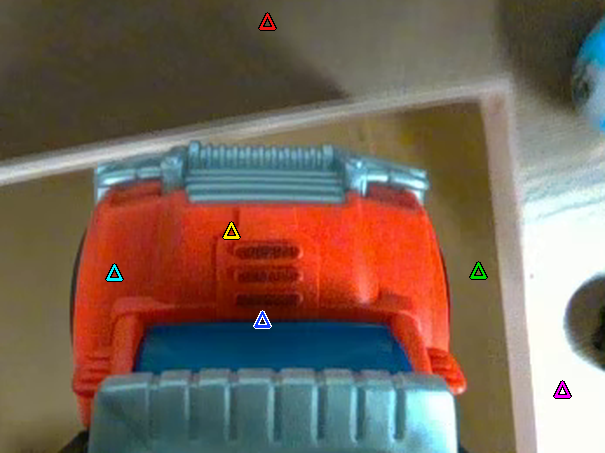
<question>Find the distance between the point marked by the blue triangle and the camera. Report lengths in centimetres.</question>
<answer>8.3 centimeters</answer>
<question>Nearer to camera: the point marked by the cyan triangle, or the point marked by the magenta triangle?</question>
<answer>the point marked by the cyan triangle</answer>
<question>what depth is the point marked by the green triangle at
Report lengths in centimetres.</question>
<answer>28.5 centimeters</answer>
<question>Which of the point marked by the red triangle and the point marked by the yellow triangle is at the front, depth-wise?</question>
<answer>the point marked by the yellow triangle</answer>
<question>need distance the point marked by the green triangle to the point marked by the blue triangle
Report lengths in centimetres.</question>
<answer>22.3 centimeters</answer>
